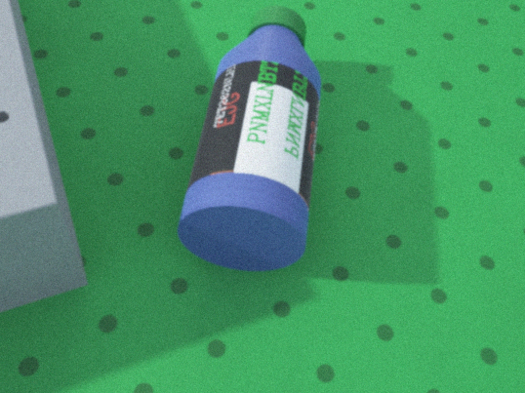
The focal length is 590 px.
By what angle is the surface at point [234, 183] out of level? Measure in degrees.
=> 12
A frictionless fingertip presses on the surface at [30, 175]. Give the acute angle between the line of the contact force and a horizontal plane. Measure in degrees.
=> 90
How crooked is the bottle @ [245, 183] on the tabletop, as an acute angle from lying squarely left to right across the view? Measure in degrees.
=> 83
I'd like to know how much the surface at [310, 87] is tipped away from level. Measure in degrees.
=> 51
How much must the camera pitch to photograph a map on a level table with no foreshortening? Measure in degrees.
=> 33
